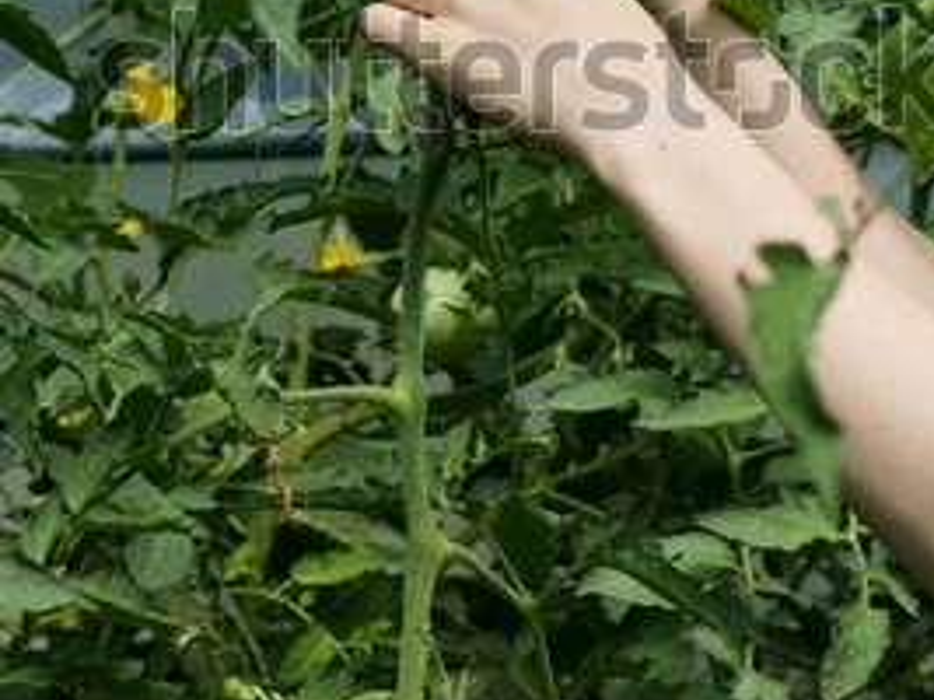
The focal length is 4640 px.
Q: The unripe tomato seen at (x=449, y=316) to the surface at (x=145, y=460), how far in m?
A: 0.39
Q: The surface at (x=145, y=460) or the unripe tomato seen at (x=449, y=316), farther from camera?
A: unripe tomato seen at (x=449, y=316)
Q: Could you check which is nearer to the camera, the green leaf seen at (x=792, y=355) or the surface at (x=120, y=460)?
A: green leaf seen at (x=792, y=355)
